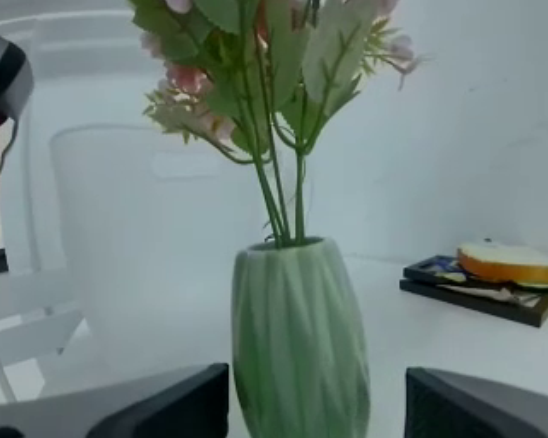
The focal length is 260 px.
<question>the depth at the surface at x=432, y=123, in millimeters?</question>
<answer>415 millimeters</answer>
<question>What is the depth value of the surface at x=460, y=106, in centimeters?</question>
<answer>36.3 centimeters</answer>
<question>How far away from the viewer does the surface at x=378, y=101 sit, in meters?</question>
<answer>0.516 meters</answer>
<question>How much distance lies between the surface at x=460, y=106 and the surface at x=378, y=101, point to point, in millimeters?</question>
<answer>188 millimeters</answer>
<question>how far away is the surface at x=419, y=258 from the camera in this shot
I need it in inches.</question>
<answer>19.0 inches</answer>
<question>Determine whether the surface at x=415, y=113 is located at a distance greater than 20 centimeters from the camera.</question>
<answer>yes</answer>
